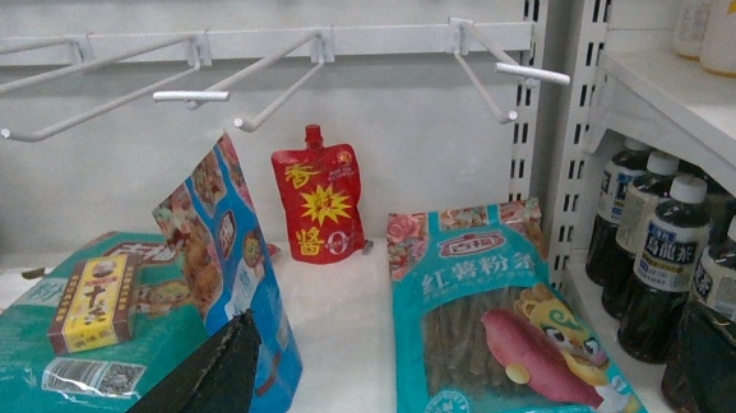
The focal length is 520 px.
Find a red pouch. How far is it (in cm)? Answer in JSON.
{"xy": [315, 176], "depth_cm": 60.2}
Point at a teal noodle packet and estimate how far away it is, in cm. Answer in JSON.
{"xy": [512, 393], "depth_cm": 41.1}
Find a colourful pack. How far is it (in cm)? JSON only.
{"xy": [208, 221], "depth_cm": 36.2}
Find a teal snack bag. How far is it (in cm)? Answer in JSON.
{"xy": [69, 395], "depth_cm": 40.5}
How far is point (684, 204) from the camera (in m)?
0.491
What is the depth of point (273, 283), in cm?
46.9
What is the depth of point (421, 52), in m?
0.586
